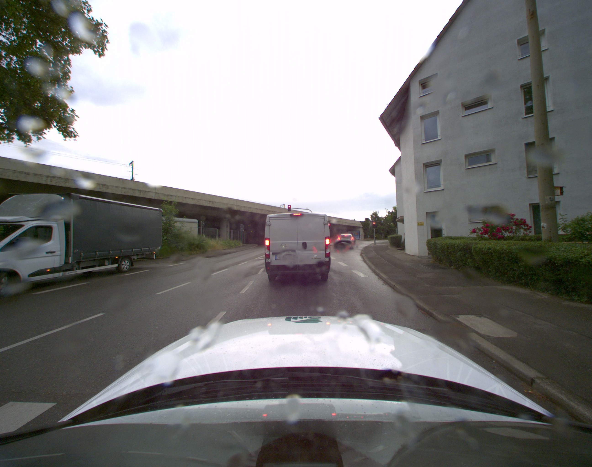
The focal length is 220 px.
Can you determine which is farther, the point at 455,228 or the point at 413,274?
the point at 455,228

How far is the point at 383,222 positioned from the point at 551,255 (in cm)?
7895

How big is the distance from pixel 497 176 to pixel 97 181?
106 ft

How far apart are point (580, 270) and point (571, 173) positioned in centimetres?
852

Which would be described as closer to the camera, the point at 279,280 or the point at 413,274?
the point at 279,280

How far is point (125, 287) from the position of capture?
6841mm

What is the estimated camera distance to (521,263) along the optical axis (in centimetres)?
518

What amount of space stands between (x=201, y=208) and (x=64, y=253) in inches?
1047

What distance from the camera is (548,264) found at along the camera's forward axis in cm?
452

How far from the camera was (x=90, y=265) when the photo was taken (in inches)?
365

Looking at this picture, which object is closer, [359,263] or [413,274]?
[413,274]

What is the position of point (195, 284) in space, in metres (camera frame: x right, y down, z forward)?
(-3.41, 1.69, 7.21)

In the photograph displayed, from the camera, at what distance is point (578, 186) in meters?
8.94

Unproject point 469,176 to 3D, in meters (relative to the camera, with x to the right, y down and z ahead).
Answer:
(8.44, -2.74, 11.07)

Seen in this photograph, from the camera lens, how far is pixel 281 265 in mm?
6695

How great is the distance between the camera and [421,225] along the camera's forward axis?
12251mm

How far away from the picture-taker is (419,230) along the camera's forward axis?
1229 centimetres

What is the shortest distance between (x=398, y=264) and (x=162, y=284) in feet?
30.4

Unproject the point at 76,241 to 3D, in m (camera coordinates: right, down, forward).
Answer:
(-8.17, 0.35, 8.08)

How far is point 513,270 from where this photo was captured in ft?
18.1

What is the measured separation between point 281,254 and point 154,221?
9.24 meters

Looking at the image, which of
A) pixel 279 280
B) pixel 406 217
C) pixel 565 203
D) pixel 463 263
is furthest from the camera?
pixel 406 217

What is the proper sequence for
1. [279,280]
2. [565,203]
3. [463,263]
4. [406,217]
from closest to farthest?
[279,280] → [463,263] → [565,203] → [406,217]
